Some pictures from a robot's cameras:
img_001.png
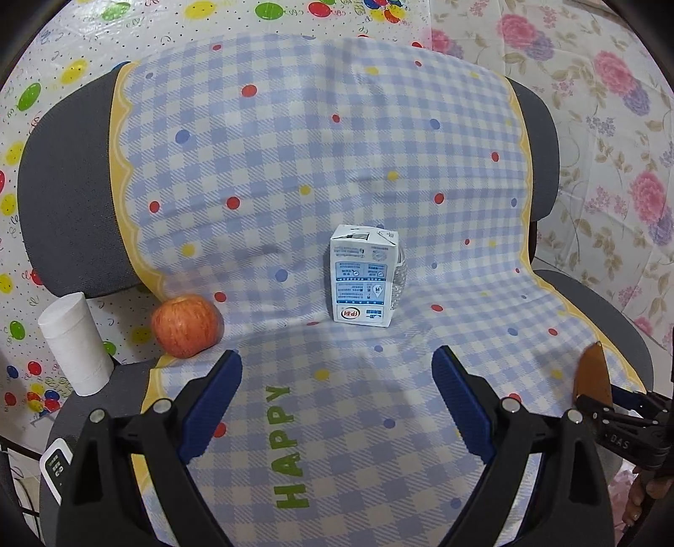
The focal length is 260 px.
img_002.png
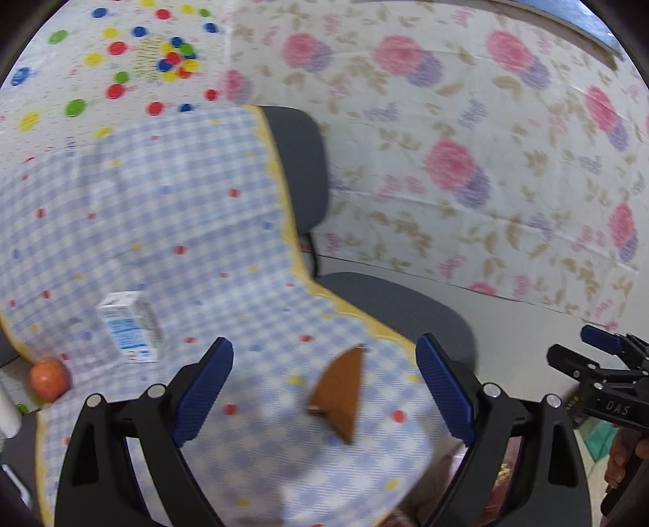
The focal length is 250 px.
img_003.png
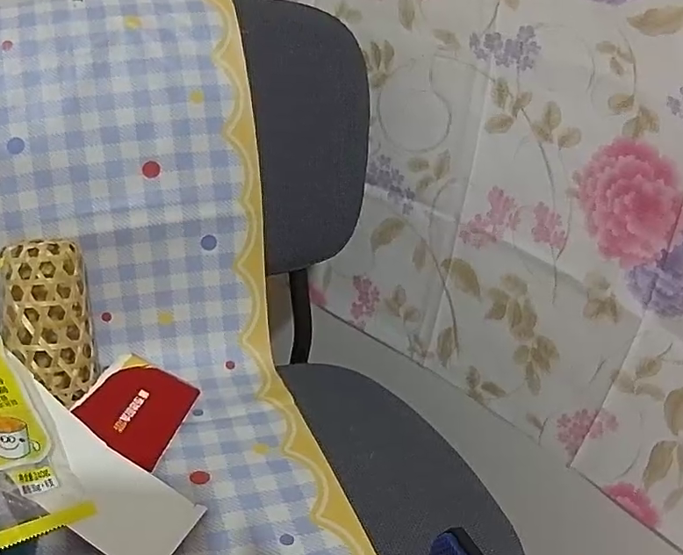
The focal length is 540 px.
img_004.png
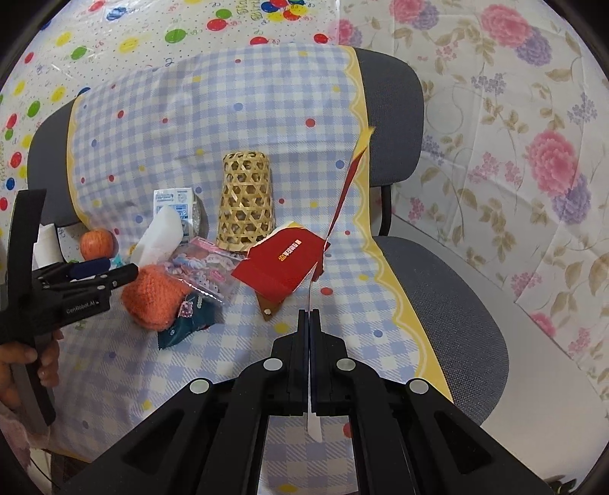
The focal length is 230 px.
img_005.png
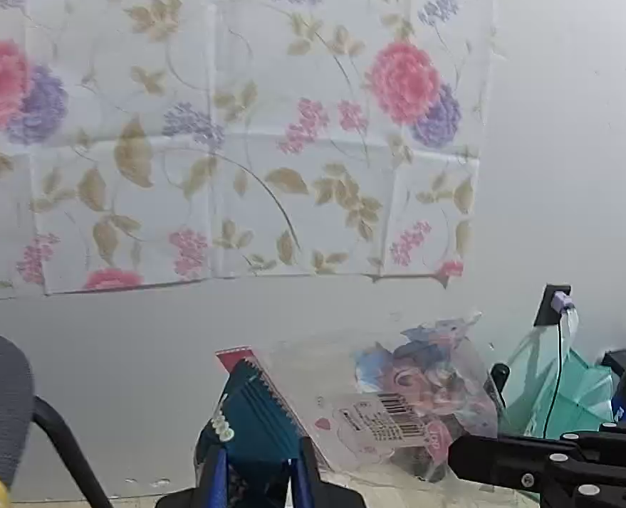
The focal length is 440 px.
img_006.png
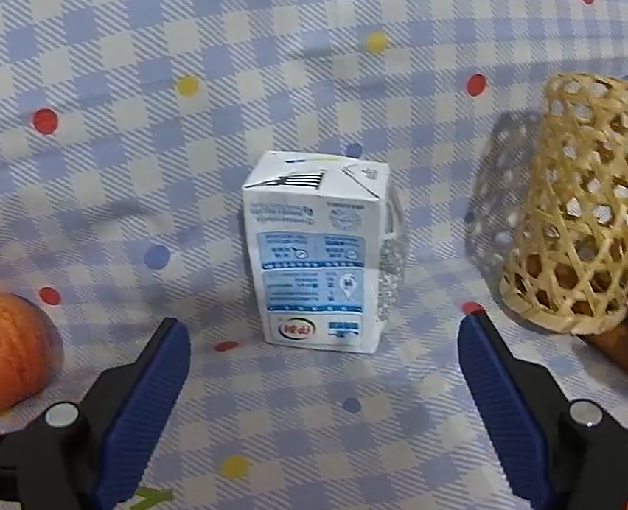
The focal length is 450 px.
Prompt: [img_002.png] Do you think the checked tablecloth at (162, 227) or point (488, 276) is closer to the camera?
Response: checked tablecloth at (162, 227)

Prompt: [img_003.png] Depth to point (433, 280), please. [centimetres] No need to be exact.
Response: 62

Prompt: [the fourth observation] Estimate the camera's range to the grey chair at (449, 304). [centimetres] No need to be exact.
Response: 26

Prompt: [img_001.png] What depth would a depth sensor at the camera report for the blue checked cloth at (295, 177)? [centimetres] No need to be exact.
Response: 24

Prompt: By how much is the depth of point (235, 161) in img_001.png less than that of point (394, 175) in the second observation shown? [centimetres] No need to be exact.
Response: 30

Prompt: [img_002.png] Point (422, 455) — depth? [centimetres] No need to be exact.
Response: 19

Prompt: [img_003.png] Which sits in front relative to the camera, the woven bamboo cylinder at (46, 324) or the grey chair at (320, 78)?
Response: woven bamboo cylinder

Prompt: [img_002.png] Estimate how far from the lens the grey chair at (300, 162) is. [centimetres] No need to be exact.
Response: 45

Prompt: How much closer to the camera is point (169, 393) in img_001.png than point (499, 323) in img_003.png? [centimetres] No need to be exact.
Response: 36

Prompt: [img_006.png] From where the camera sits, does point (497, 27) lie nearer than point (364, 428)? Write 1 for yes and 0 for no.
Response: 0

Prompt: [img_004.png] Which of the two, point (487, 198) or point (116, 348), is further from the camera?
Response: point (487, 198)

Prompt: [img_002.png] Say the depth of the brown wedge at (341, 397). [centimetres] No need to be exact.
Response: 24

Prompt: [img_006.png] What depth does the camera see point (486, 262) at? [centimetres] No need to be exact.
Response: 30

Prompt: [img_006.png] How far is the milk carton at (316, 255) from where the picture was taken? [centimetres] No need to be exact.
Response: 23

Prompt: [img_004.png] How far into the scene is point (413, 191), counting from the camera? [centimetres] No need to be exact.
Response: 51

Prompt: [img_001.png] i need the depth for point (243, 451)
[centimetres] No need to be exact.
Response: 16

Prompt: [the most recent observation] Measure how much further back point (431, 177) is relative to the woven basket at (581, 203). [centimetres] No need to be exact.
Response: 9

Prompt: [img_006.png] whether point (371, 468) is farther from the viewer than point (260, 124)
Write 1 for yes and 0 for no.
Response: 0

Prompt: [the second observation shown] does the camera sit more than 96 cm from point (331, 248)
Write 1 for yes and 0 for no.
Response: 0

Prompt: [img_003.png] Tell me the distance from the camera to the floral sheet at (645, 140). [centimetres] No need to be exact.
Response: 42

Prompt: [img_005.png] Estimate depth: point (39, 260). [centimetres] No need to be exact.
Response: 47

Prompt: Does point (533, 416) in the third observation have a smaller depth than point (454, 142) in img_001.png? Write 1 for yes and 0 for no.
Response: 0

